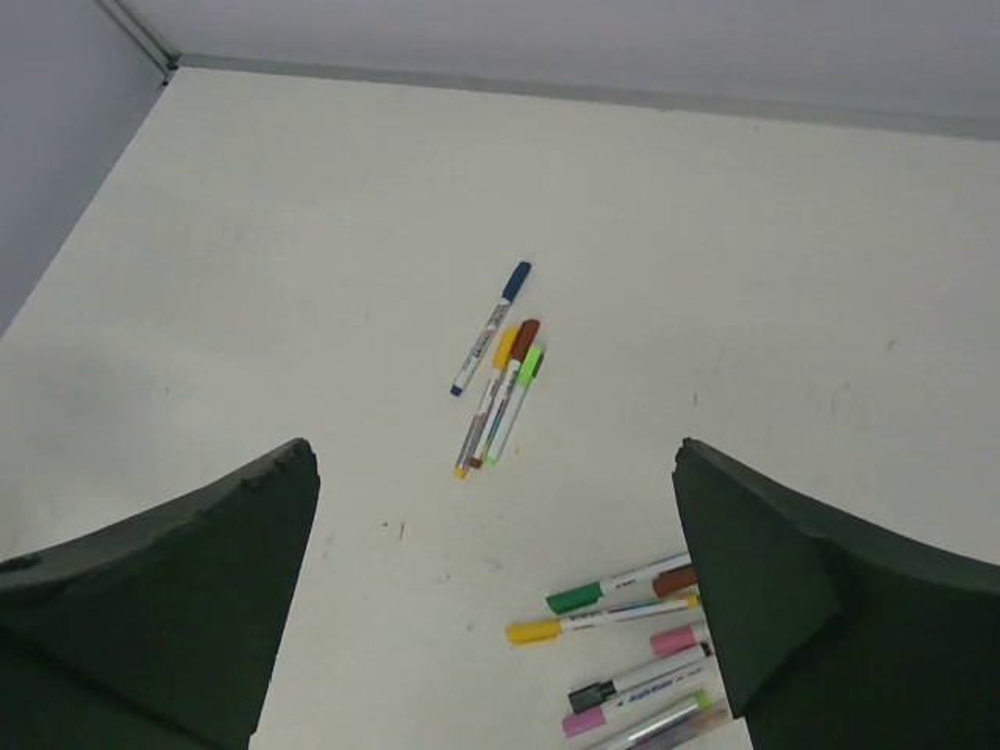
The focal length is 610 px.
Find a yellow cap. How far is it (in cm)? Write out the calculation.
Position in the image: (522, 633)
Opposite edges: (508, 636), (559, 628)
Size in the image = sqrt((559 - 508)**2 + (636 - 628)**2) = 52 px
Actual size ~ 3.9 cm
Distance from the camera = focal length * actual size / size in the image = 610 * 3.9 / 52 = 45.8 cm
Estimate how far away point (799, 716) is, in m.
0.088
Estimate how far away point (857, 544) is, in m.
0.084
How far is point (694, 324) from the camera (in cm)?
51.0
